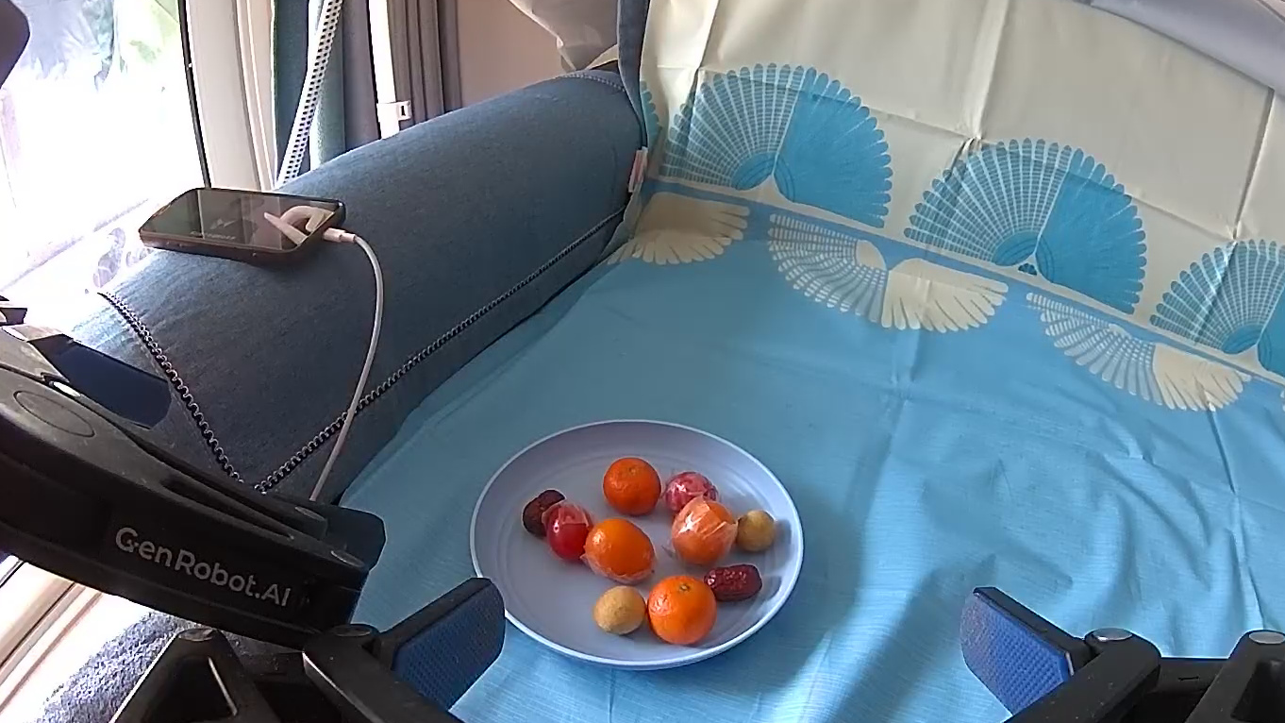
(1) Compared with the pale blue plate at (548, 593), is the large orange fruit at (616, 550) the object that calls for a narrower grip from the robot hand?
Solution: yes
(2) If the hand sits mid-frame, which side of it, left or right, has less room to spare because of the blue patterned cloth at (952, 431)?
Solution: right
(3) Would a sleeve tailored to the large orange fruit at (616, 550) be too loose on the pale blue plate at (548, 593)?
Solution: no
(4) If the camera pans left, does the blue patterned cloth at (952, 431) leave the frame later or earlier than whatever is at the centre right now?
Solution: earlier
